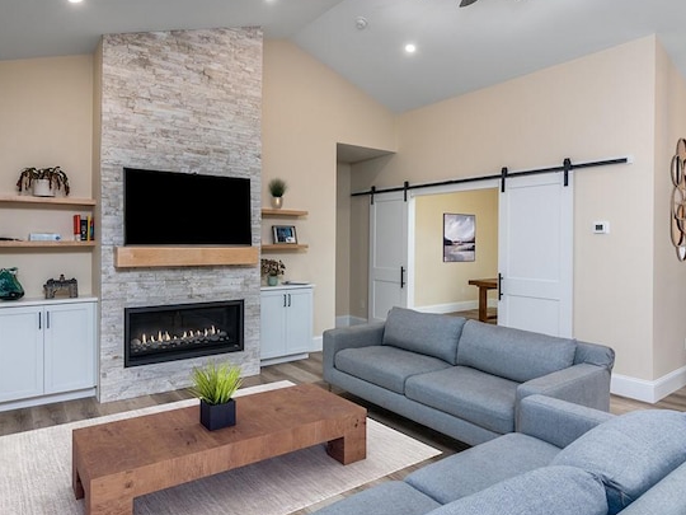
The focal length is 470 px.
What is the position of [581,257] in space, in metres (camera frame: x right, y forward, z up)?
(2.42, 4.92, 0.00)

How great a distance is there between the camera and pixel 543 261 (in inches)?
206

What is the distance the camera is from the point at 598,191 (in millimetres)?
4785

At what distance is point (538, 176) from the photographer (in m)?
5.27

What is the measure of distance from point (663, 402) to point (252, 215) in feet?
14.3

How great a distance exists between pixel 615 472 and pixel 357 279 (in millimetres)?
6523

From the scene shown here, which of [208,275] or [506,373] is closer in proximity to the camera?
[506,373]

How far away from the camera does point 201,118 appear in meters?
4.71

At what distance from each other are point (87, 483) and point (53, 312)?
240 centimetres

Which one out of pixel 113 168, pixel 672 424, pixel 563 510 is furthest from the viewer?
pixel 113 168

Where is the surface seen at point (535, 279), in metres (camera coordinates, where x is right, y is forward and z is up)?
(2.11, 5.31, -0.24)

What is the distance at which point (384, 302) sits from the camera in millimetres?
7399

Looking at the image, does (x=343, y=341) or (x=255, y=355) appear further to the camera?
(x=255, y=355)

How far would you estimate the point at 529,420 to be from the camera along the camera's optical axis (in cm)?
250

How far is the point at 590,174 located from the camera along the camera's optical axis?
15.9 feet

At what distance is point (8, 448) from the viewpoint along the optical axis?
318cm

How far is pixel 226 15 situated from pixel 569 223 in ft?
13.2

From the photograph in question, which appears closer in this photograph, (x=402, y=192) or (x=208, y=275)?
(x=208, y=275)

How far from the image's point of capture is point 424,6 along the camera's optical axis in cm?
475

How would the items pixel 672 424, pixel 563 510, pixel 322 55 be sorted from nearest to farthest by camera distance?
pixel 563 510 → pixel 672 424 → pixel 322 55

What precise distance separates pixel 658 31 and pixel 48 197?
5638 mm

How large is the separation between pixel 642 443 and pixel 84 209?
4.69 meters

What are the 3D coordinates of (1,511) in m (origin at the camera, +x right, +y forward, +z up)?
(-1.82, 2.44, -1.35)
